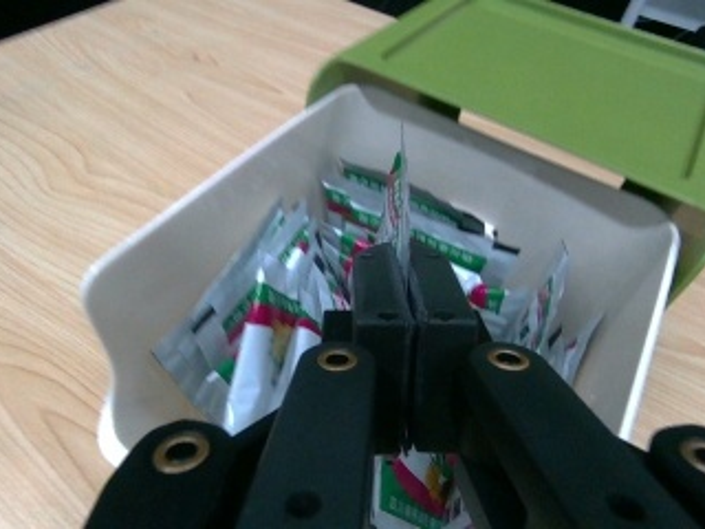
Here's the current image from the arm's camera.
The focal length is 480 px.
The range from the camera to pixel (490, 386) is 67 millimetres.
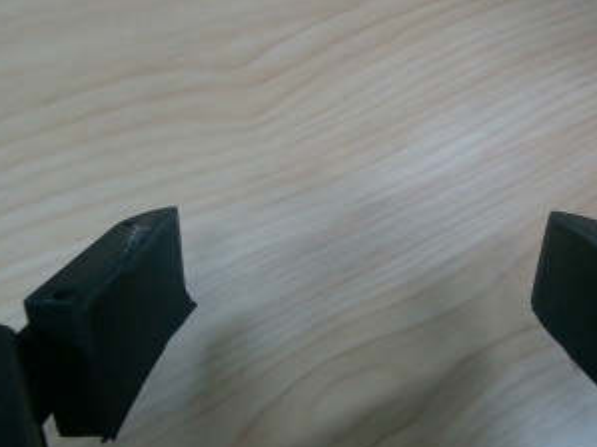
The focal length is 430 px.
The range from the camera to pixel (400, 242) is 125 millimetres.
